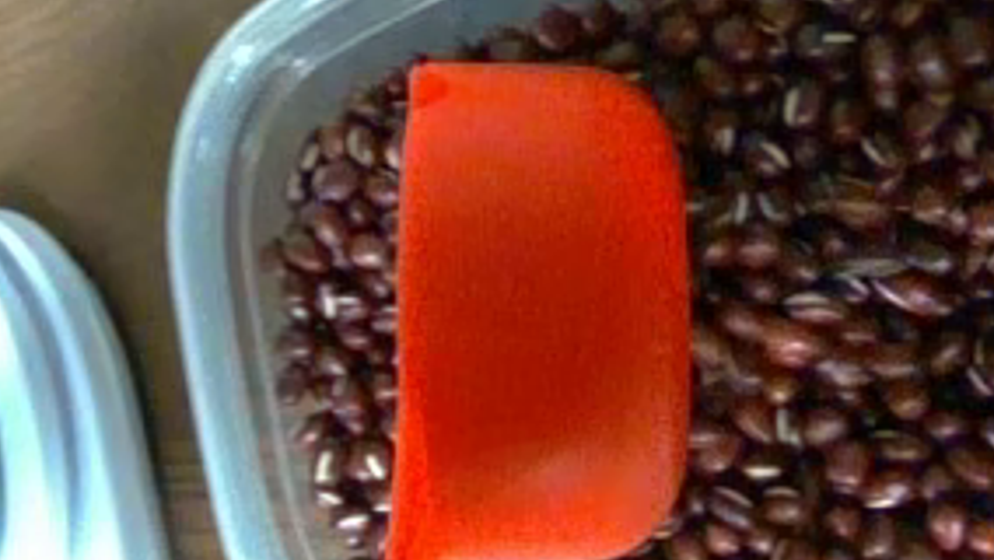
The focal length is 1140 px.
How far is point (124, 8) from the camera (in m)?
0.343
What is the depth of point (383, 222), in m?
0.182
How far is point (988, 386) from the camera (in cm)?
14.1
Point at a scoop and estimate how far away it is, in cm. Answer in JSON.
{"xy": [540, 204], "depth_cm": 12.2}
